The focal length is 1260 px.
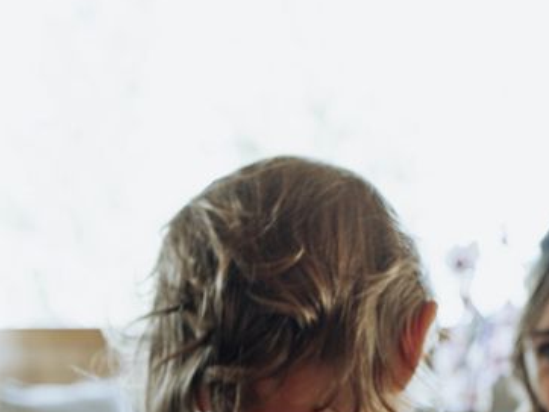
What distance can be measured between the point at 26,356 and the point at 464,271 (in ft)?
9.67

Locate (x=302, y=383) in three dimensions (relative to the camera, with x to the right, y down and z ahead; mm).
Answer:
(25, 158, 1116)

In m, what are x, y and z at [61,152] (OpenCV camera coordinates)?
(-0.82, -0.21, 4.95)

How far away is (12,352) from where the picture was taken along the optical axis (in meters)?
4.85

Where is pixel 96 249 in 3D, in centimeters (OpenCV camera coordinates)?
(-69, 17, 492)

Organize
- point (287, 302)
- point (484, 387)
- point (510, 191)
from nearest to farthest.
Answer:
point (287, 302), point (484, 387), point (510, 191)

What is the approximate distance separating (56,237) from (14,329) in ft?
1.27

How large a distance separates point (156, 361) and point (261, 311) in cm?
14

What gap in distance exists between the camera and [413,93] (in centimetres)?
477

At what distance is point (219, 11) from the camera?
4914 mm

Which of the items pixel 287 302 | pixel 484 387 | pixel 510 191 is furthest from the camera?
pixel 510 191

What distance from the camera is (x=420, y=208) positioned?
471cm

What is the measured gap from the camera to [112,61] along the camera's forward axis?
495 cm

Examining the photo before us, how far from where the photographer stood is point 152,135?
4916 millimetres

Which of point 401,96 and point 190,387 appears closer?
point 190,387

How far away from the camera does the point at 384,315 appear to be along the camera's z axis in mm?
1141

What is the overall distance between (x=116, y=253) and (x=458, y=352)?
6.79 ft

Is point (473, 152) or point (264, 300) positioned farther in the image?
point (473, 152)

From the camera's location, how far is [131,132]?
4928mm

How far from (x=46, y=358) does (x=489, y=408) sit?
2280 millimetres

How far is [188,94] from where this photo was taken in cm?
491

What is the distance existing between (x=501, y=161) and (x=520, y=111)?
209 mm

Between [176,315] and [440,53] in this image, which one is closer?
[176,315]
